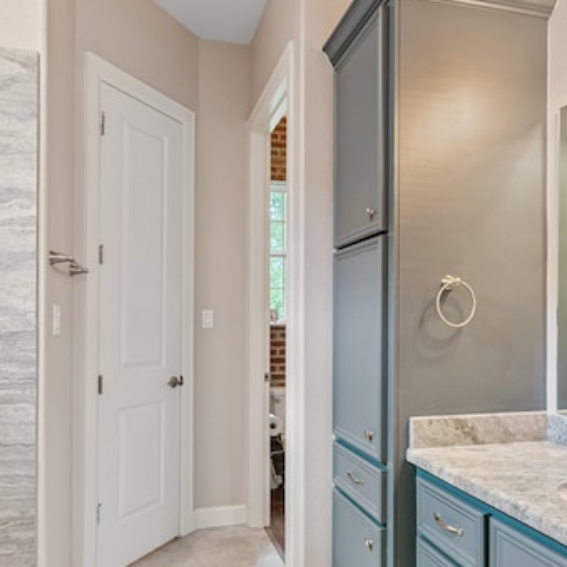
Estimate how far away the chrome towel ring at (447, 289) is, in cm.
160.6
